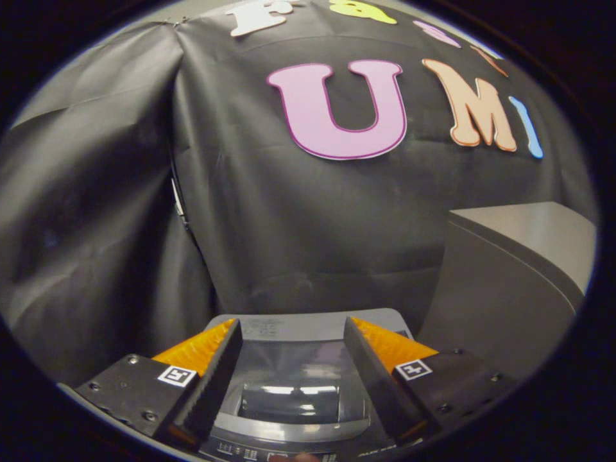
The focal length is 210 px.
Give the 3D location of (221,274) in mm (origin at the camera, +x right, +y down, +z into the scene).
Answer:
(-148, 85, 330)

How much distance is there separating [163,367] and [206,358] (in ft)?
0.09

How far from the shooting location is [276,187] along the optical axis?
29.5 centimetres

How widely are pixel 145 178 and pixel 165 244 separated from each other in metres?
0.14

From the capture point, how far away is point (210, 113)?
24.6 cm

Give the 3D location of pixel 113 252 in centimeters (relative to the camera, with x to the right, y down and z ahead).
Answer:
(-31.6, 3.6, 23.2)

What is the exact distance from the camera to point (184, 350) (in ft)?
0.28

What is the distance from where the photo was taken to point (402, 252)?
31.4 cm

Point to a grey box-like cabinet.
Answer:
[510,269]

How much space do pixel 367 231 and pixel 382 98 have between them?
23.6 cm

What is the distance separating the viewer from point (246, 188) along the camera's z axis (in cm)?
29.5

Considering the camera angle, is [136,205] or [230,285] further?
[230,285]

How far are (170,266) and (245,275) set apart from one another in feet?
0.46

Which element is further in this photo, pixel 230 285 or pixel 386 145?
pixel 230 285

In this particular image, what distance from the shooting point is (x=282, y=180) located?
0.29 meters

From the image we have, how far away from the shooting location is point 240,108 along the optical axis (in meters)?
0.25

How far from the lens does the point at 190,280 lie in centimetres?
32.1

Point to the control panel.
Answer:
[278, 448]

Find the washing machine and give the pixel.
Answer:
[296,328]
